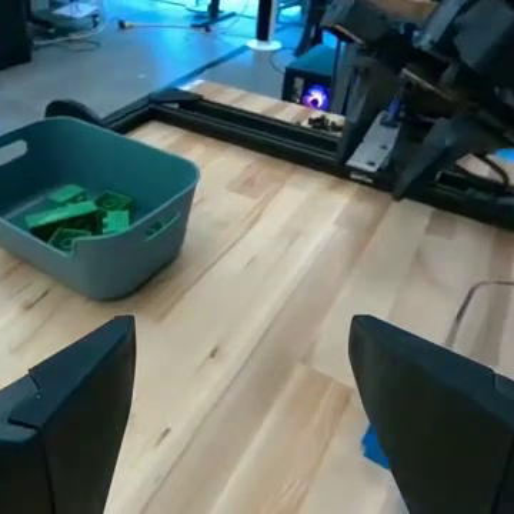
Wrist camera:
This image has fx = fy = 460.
Query: is the small green block at (69,193) more right than the gripper fingers
Reply YES or NO.
Result: NO
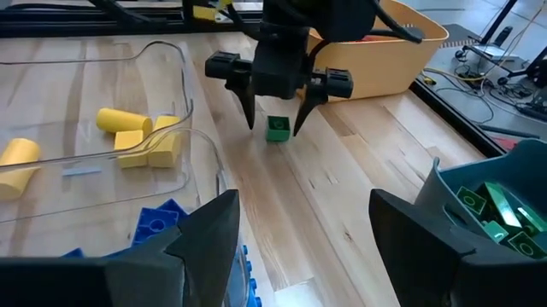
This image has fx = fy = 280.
Query: is the yellow block at (21,153) more right than the gripper fingers
Reply YES or NO.
Result: NO
